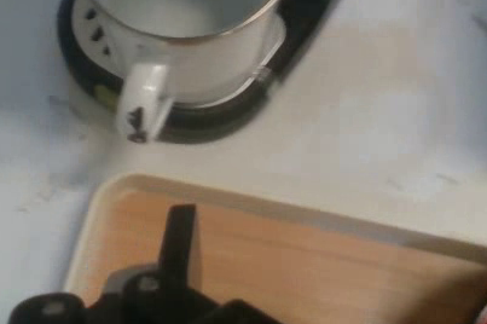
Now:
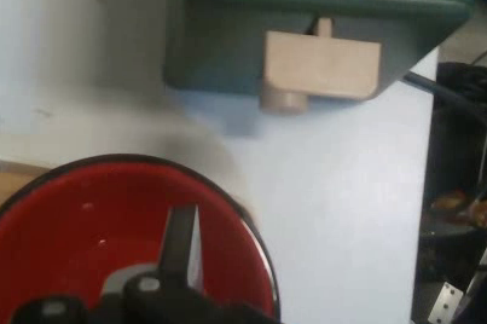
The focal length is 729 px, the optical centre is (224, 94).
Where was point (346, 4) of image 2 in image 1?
out of view
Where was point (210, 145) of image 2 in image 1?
out of view
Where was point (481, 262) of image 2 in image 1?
out of view
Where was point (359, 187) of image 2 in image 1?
out of view
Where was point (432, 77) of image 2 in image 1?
out of view
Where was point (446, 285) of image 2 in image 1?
out of view
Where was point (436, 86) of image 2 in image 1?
out of view
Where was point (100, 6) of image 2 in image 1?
out of view
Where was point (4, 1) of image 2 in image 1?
[386, 47]
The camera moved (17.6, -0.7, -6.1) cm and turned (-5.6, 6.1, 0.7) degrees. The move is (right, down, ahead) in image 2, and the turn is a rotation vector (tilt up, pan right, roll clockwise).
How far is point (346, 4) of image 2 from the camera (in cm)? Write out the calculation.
Match in image 1: out of view, so can't triangulate
Depth ≈ 30.5 cm
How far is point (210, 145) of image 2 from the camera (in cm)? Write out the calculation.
Match in image 1: out of view, so can't triangulate
Depth ≈ 44.1 cm
